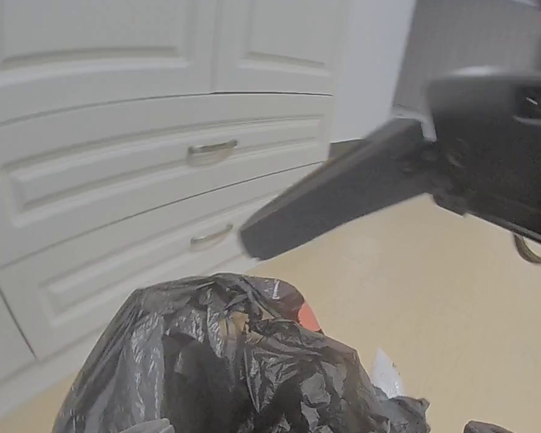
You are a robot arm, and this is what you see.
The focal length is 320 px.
<question>How do the surface at (372,301) and the surface at (195,404) compare, which is closer to the camera? Answer in a sentence.</question>
<answer>The surface at (195,404) is the nearer one.</answer>
<question>If I'm looking through this camera, how far away is the surface at (365,324) in centimeters? Tell me briefly.</question>
<answer>Close to 68.3 centimetres.</answer>
<question>Which object, the surface at (459,284) or the surface at (415,406), has more distance to the camera? Answer in a sentence.</question>
<answer>That's the surface at (459,284).</answer>
<question>What is the distance between the camera and the surface at (95,128) in centimeters? Tell me briefly.</question>
<answer>Estimated at 42.9 centimetres.</answer>
